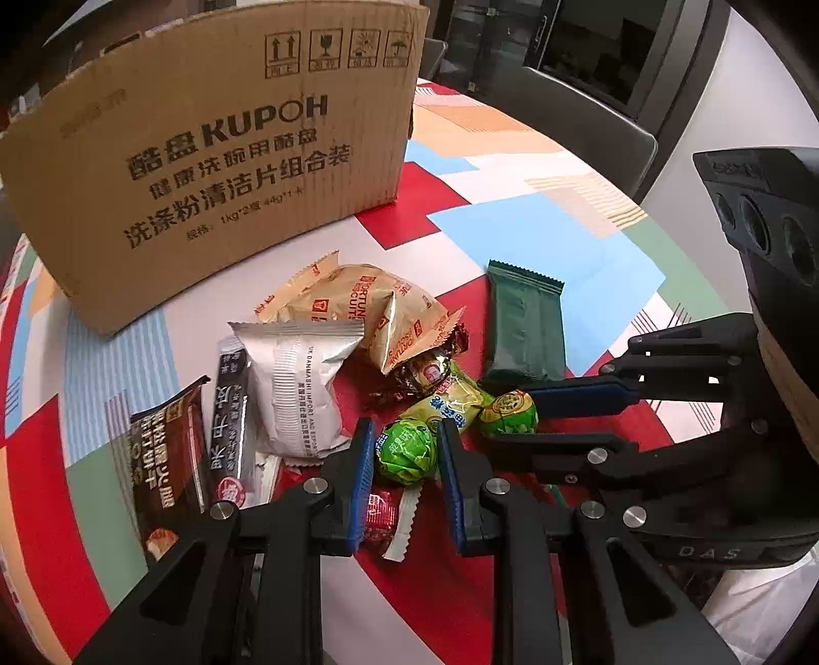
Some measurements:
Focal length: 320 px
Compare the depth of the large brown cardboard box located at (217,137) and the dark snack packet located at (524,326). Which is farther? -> the dark snack packet
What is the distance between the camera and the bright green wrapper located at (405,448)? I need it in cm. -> 10.7 centimeters
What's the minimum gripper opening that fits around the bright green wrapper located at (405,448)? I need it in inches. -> 0.8 inches
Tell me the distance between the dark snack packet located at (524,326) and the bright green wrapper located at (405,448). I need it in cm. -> 9.6 centimeters
